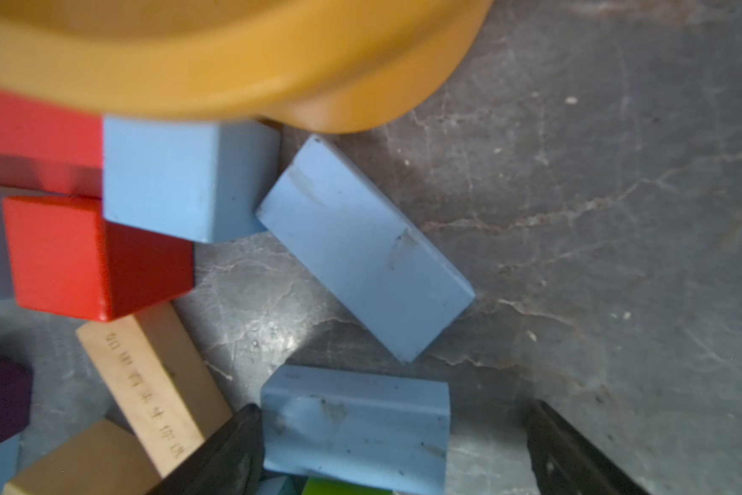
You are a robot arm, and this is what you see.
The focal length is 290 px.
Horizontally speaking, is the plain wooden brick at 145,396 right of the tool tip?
Nope.
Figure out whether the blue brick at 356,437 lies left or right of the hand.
Left.
